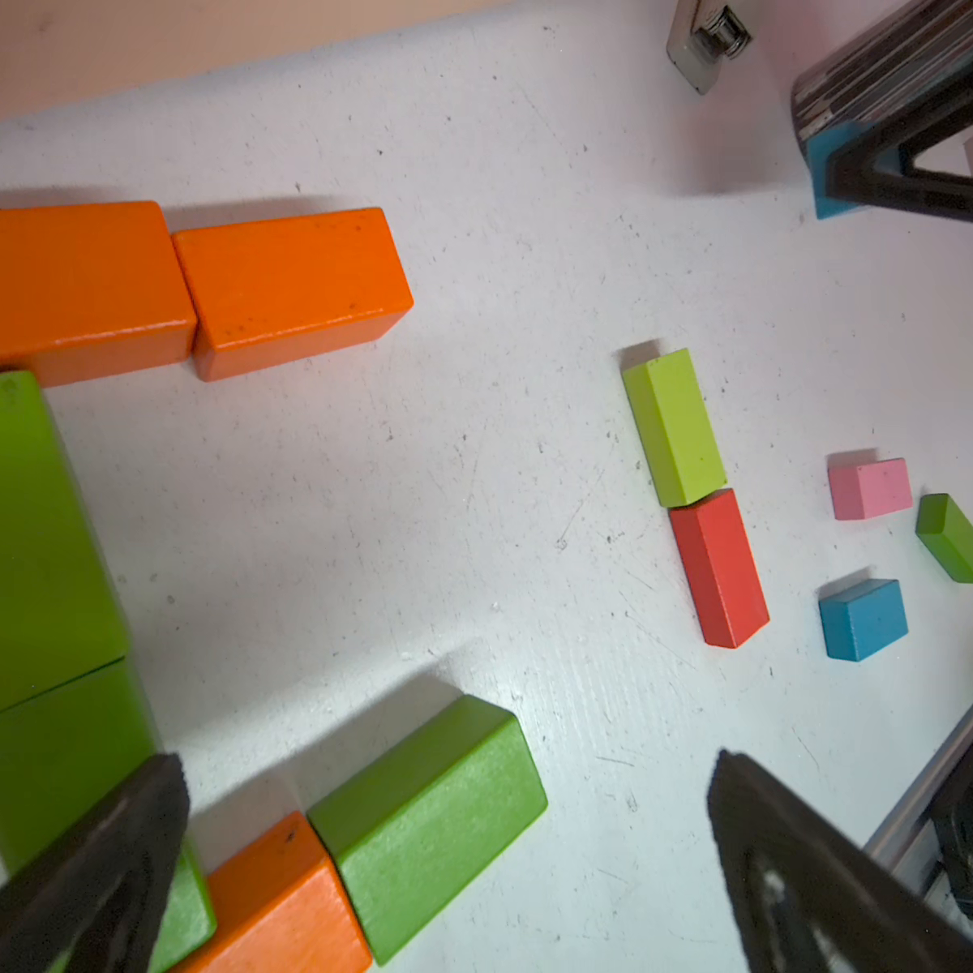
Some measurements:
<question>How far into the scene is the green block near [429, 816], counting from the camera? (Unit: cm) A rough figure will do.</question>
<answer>14 cm</answer>
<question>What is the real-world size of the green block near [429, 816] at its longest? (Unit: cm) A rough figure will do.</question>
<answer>6 cm</answer>
